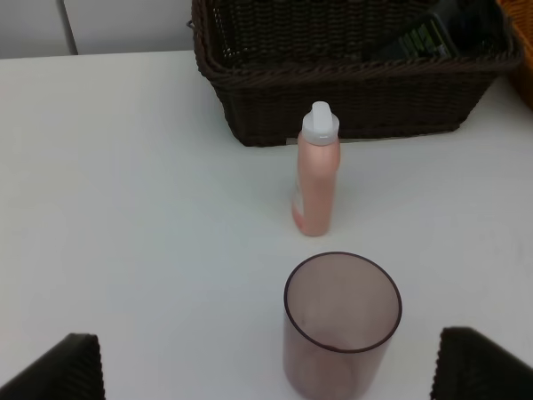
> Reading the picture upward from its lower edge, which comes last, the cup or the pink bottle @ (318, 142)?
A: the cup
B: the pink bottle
B
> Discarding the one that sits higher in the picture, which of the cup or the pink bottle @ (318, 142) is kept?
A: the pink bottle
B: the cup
B
